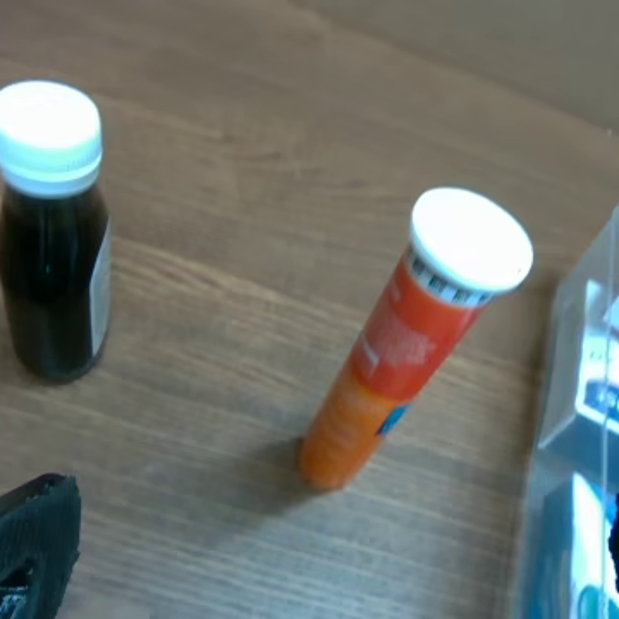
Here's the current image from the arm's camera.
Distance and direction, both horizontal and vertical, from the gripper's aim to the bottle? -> left by 9.1 centimetres, then up by 1.8 centimetres
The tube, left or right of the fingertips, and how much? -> right by 1.9 centimetres
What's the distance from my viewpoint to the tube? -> approx. 15.5 centimetres
